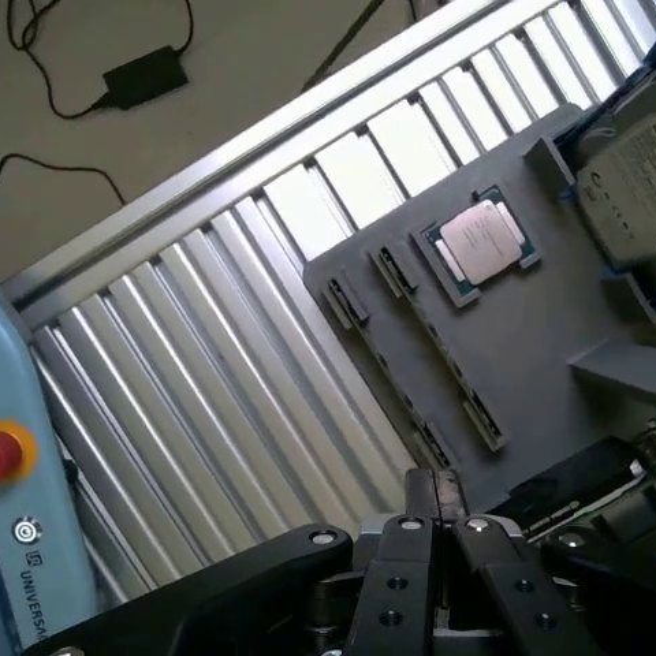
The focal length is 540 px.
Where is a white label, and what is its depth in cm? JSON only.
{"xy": [647, 201], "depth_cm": 26.7}
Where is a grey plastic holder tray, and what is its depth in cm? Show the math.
Position in the image: (468, 372)
Edges: (379, 398), (601, 259)
Size in the image = sqrt((601 - 379)^2 + (398 - 259)^2) = 262 px
Actual size: about 17.0 cm
Distance from the camera = focal length * actual size / size in the image = 540 * 17.0 / 262 = 35.0 cm
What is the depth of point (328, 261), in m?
0.349
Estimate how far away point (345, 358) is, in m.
0.358
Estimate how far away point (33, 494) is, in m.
0.318
